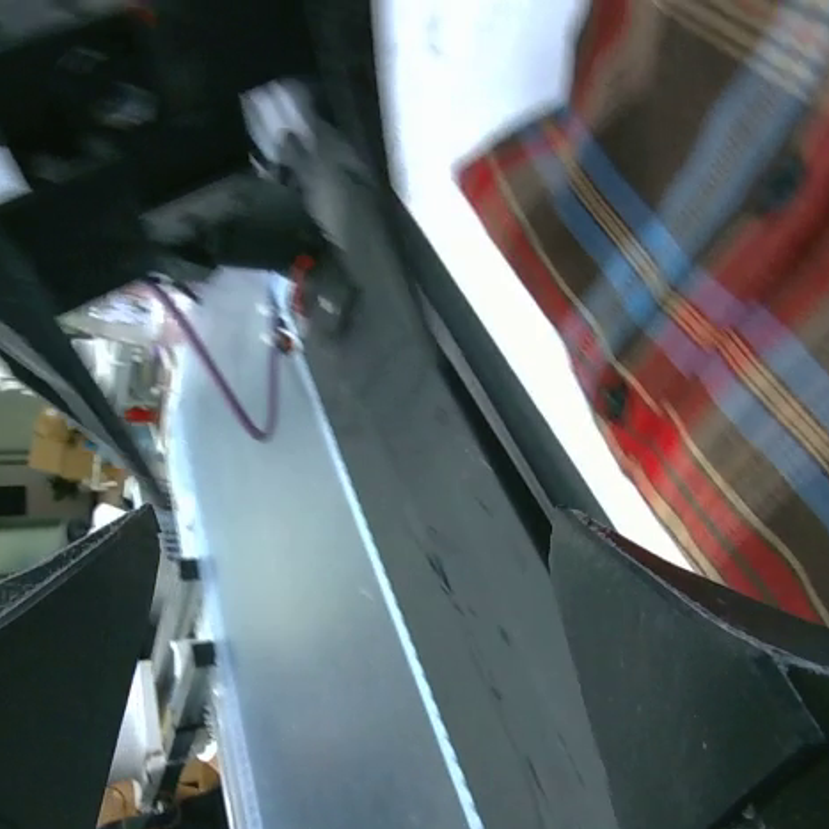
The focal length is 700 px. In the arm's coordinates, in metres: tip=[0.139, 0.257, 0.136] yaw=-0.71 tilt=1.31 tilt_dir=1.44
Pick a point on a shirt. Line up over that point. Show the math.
Shirt: at (758, 302)
Going straight down, the gripper lands at: (645, 513)
Error right in the picture ≈ 0.038 m
Error up in the picture ≈ 0.049 m
Picture right, in the arm's axes = (cos(yaw), sin(yaw)) = (cos(-0.71), sin(-0.71)) = (0.758, -0.652)
Picture up, in the arm's axes = (-sin(yaw), cos(yaw)) = (0.652, 0.758)
Move = error right × picture right + error up × picture up = 0.038 × (0.758, -0.652) + 0.049 × (0.652, 0.758) = (0.061, 0.012) m
Goal = tip + move = (0.139, 0.257) + (0.061, 0.012) = (0.200, 0.269) m
Length of the move = √(0.061² + 0.012²) = 0.062 m
Lined up already (within 0.02 m)? 0.062 ≥ 0.02, so no
